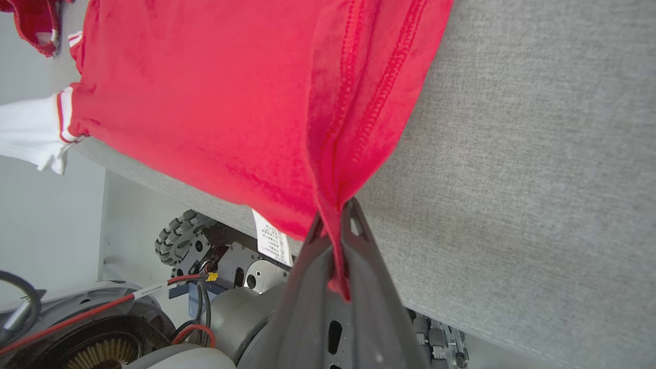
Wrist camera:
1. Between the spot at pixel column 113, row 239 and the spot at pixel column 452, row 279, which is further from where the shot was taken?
the spot at pixel column 113, row 239
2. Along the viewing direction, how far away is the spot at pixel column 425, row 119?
13.4 cm
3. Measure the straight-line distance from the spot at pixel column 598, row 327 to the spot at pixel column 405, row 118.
13.5 cm
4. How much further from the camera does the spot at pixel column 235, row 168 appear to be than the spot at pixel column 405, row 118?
5.9 cm
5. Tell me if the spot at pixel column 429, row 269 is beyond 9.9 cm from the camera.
yes
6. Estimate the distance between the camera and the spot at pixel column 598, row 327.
11.3 cm
